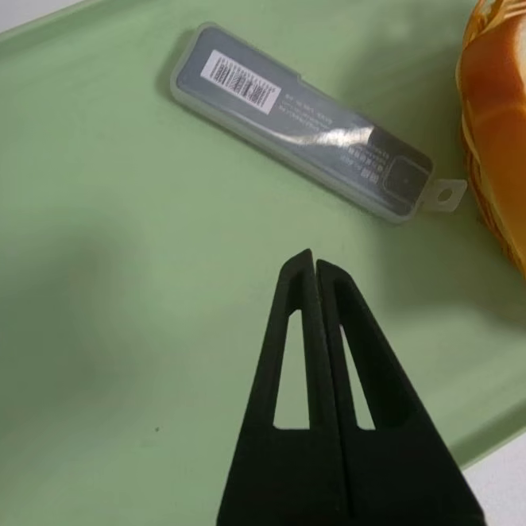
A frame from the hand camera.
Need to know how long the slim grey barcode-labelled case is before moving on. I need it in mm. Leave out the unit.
137

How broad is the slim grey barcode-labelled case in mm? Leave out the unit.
36

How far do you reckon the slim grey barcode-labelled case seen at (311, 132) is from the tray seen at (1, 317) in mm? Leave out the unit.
160

